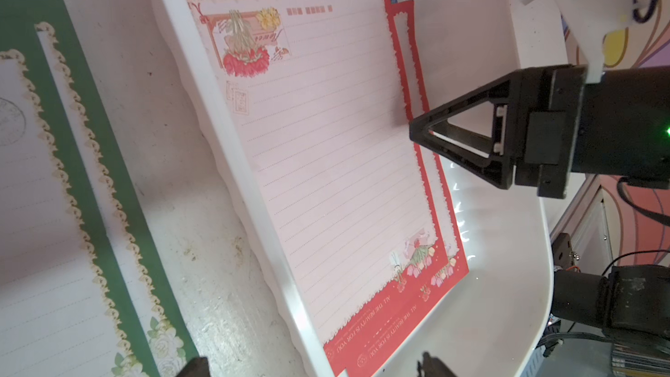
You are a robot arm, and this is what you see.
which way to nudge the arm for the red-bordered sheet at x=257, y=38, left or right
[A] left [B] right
A
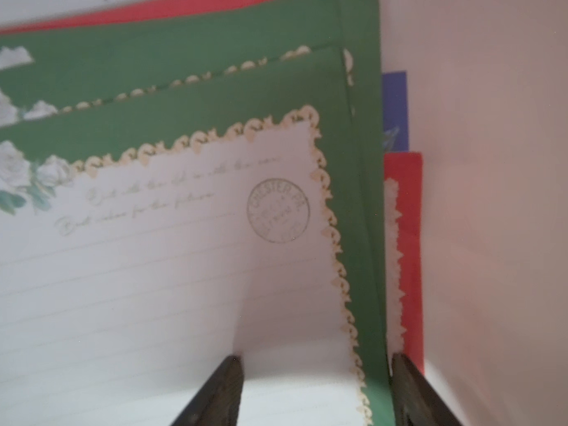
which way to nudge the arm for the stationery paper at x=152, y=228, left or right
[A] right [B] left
B
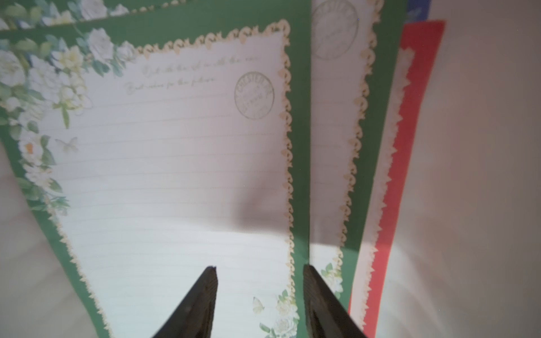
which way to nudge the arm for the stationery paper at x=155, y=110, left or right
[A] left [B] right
A
